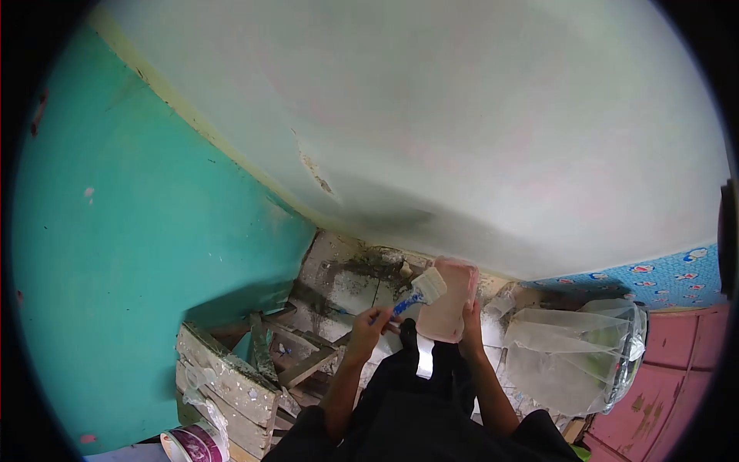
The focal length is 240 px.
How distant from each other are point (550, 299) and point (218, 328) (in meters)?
1.808

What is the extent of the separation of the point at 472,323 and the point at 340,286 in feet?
3.623

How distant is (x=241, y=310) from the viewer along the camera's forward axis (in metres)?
0.996

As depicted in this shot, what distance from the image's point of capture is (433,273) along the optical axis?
48.6 cm

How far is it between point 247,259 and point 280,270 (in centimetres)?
28.5

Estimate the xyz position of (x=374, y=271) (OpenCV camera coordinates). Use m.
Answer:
(-0.004, 0.198, 1.463)

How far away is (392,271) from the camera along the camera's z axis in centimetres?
145.0

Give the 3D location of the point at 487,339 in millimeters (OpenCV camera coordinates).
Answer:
(712, 627, 1281)

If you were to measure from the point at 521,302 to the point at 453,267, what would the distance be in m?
1.110

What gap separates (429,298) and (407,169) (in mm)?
265

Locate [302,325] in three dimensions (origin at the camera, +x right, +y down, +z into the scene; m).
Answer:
(-0.484, 0.573, 1.456)

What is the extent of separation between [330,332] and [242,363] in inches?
36.38

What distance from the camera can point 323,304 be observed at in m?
1.482

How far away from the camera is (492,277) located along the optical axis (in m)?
1.358

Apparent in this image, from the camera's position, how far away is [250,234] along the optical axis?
3.032ft

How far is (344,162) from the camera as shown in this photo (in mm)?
504

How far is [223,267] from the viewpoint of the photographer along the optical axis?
2.694ft

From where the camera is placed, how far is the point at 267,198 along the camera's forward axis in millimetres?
951
